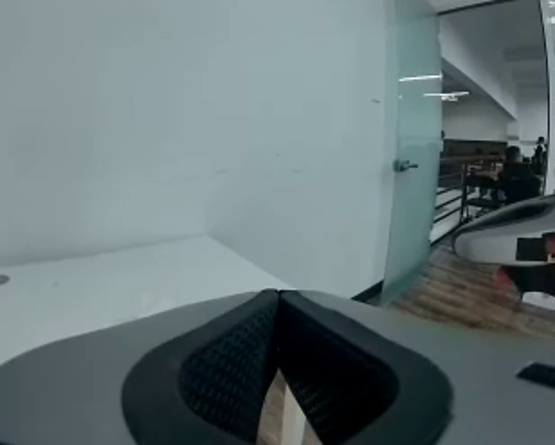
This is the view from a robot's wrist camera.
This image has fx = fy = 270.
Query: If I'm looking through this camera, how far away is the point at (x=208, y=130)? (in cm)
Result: 94.3
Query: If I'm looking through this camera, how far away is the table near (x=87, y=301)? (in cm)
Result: 57.9
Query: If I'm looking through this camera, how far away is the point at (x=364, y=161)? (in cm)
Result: 154.1
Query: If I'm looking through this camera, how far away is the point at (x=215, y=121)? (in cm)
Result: 94.8
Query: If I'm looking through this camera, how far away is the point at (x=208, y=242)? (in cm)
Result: 98.1
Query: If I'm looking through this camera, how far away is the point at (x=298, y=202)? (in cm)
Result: 130.2
